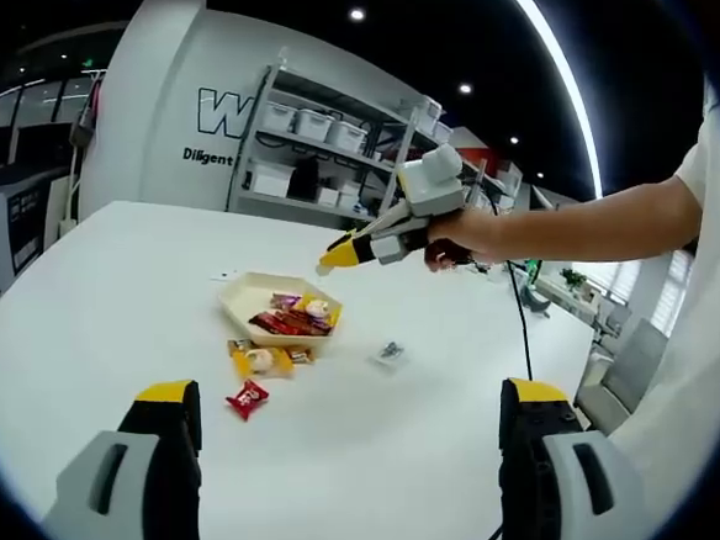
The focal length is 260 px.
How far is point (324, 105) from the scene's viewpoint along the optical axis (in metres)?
2.458

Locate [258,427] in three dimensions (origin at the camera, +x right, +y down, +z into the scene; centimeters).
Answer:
(-10.5, 16.5, 22.2)

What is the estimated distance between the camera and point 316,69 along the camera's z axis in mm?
2230

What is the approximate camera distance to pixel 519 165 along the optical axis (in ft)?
15.214

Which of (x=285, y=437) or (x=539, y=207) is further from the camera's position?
(x=539, y=207)

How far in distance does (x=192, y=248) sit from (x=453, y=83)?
3888 mm

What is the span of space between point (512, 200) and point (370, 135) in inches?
132.60

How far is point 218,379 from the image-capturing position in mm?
260

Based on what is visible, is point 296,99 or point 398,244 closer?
point 398,244

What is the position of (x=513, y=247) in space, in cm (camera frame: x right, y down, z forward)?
(18.1, -2.7, 26.9)

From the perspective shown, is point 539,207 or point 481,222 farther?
point 539,207

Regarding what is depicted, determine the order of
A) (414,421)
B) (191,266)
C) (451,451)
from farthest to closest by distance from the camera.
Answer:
(191,266)
(414,421)
(451,451)

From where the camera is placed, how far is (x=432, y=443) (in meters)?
0.265

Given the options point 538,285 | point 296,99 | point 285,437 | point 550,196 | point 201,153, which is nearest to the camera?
point 285,437

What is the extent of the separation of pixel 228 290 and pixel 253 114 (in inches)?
94.22

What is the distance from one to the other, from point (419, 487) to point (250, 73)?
3.083 m

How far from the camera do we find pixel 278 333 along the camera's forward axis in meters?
0.371

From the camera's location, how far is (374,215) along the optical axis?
9.666 ft

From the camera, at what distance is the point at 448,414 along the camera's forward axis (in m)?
0.321

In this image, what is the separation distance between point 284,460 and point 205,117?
281.5cm

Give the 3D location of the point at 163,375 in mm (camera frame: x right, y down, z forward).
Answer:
(-228, 124, 222)

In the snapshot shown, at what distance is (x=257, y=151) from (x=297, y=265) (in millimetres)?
2279

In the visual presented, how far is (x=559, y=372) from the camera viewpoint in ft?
1.711
